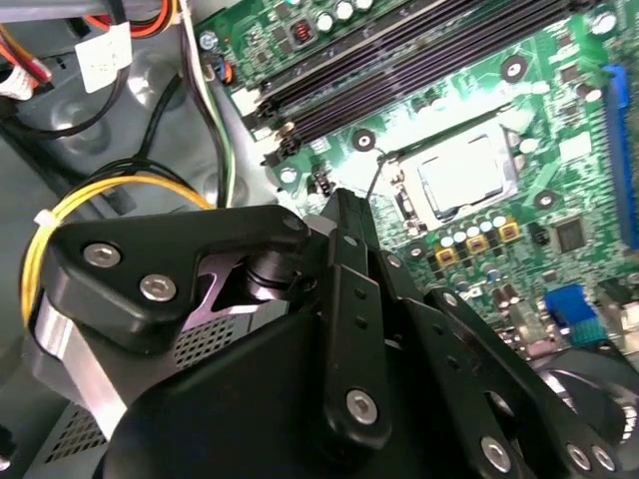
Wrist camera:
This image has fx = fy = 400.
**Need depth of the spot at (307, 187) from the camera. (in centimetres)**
21.6 centimetres.

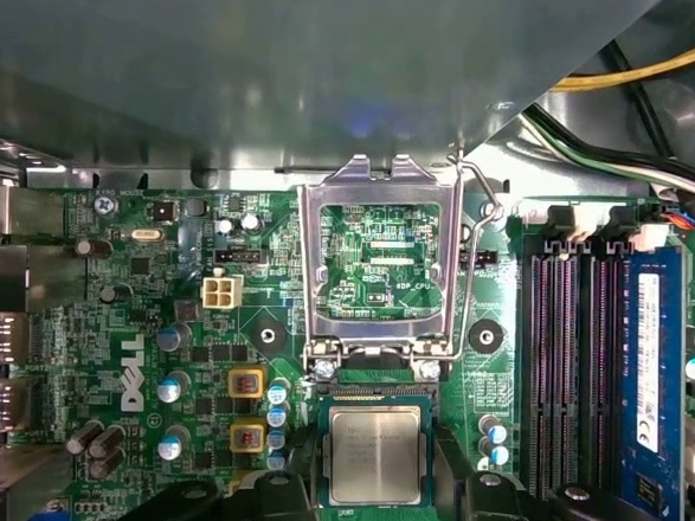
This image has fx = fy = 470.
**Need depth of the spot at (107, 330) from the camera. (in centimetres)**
16.1 centimetres.

